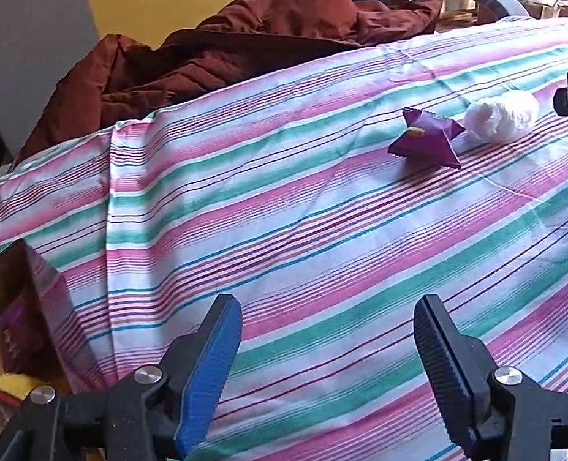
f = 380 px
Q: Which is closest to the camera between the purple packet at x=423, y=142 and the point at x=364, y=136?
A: the purple packet at x=423, y=142
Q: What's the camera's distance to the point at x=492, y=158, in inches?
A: 11.0 in
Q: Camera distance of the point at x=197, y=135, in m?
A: 0.357 m
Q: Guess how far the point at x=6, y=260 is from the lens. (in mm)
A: 237 mm
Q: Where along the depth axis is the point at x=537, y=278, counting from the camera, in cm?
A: 20.9 cm
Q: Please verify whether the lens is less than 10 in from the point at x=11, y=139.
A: nope
